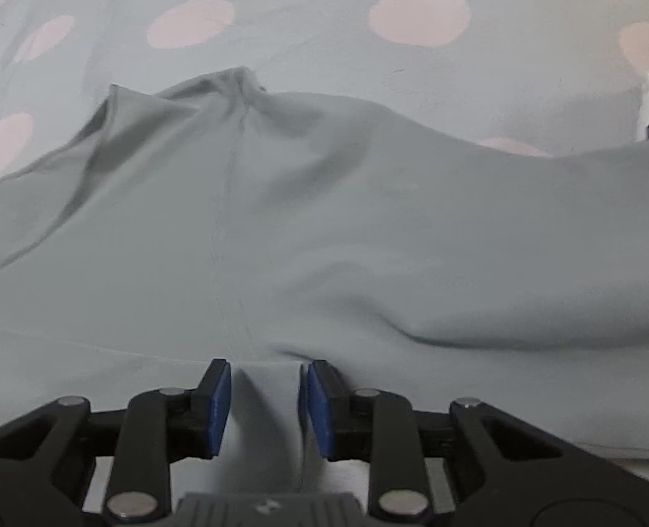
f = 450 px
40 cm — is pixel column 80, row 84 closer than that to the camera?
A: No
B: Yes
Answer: B
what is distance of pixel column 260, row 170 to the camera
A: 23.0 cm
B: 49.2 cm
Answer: A
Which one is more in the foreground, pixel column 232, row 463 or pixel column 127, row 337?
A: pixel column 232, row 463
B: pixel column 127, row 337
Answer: A
